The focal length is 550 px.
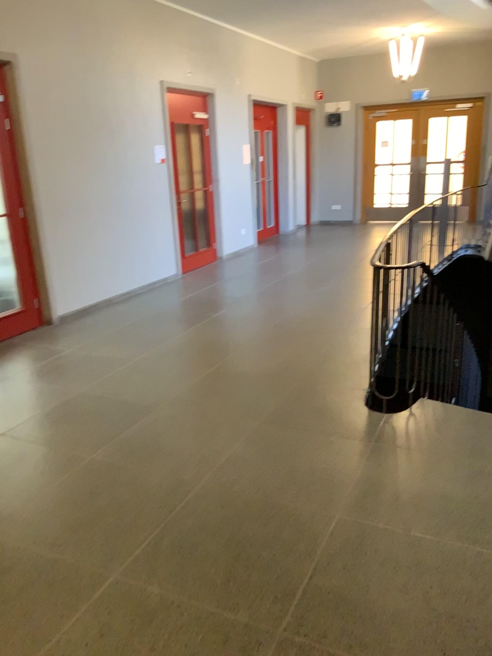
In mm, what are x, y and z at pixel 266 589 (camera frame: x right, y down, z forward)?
(79, 984, 1998)

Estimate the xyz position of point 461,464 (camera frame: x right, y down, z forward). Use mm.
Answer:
(1085, 717, 2736)

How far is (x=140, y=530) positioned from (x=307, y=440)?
42.1 inches

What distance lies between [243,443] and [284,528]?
0.75m

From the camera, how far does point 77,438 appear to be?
10.4ft

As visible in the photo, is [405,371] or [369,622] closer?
[369,622]

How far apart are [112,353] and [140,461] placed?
5.90 ft

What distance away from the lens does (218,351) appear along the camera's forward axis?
452 centimetres

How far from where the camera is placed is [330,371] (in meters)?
4.00

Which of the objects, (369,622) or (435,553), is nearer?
(369,622)

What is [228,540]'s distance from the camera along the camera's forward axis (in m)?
2.27

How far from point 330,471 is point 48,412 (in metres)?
1.86

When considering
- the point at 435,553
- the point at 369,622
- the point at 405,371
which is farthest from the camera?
the point at 405,371

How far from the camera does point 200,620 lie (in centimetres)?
189

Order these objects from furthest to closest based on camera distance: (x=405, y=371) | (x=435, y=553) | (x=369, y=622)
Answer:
(x=405, y=371) > (x=435, y=553) > (x=369, y=622)

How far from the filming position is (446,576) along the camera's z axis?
6.63 feet

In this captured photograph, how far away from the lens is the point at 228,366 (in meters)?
4.16

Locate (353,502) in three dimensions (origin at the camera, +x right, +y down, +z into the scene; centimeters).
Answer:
(49, 82, 248)

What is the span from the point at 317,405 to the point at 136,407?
1.17 m

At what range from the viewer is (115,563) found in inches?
85.0

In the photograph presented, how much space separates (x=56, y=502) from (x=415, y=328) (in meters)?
2.26

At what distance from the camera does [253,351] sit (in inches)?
176
